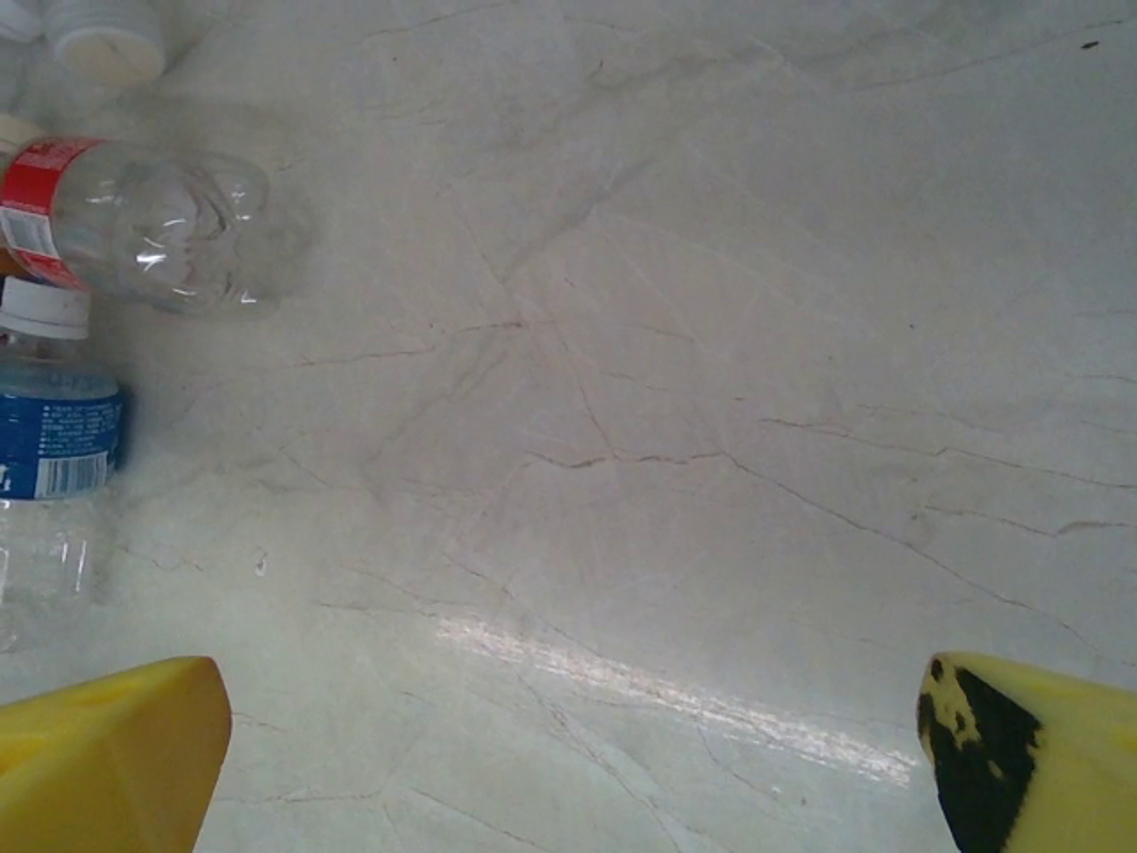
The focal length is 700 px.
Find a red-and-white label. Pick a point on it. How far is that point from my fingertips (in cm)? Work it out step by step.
Where the fingertips would meet: pixel (571, 692), depth ≈ 9.3 cm
Red-and-white label: pixel (32, 176), depth ≈ 25.3 cm
Forward = object depth - fingertip depth = 25.3 - 9.3 = 16.0 cm
Right of the fingertips ≈ -19.5 cm
Down from the fingertips ≈ -12.7 cm
Distance = √(forward² + right² + down²) = √(16.0² + (-19.5)² + (-12.7)²) = 28.2 cm
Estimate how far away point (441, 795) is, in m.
0.27
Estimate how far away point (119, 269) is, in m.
0.25
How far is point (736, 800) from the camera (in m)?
0.22
